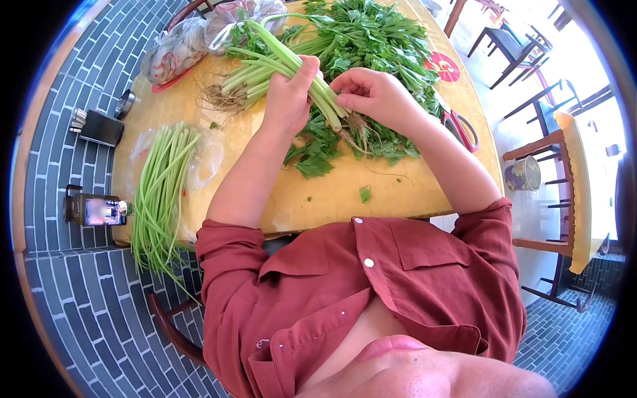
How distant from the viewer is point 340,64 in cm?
28.3

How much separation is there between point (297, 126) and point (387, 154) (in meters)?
0.161

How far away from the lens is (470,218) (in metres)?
0.256

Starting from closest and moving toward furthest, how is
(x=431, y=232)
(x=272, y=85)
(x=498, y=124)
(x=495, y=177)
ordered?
(x=272, y=85) < (x=431, y=232) < (x=495, y=177) < (x=498, y=124)

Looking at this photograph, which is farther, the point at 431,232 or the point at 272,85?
the point at 431,232

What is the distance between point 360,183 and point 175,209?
1.296 ft

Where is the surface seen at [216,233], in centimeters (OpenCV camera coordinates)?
(-15.3, 4.6, 27.1)

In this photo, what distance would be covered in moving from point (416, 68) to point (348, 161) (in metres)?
0.237

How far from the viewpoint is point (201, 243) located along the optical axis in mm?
270

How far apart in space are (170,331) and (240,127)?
0.671 meters

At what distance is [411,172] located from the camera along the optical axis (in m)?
0.344

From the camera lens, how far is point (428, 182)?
339 millimetres

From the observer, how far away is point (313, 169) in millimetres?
343

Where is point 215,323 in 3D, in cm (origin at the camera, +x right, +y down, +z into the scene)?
(-11.5, 13.2, 17.2)

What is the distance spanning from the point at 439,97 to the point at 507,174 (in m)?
1.110

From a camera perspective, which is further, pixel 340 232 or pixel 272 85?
pixel 340 232

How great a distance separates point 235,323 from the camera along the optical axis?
0.172m

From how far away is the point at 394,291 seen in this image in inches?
7.71

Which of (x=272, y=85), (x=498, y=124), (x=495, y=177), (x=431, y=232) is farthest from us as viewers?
(x=498, y=124)

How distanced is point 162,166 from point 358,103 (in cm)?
43.0

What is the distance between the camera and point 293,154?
0.355m

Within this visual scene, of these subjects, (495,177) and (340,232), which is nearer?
(340,232)

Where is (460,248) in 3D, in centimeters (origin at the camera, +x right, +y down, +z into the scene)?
(19.3, 6.3, 22.8)
